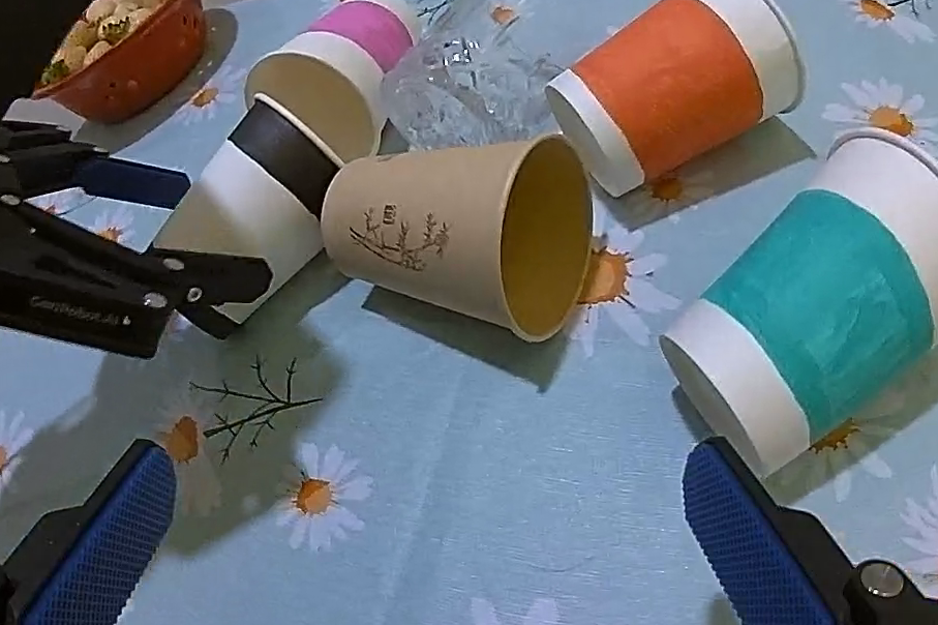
the kraft-brown cup at 453,233 span across (centimetres): 5.8
longest extent of the kraft-brown cup at 453,233 (centimetres): 10.1
the pink cup at 364,31 range from camera (centimetres): 30.3
farther item, the kraft-brown cup at 453,233 vs the teal cup at 825,299: kraft-brown cup
real distance the kraft-brown cup at 453,233 to the pink cup at 364,31 (centimetres): 15.5
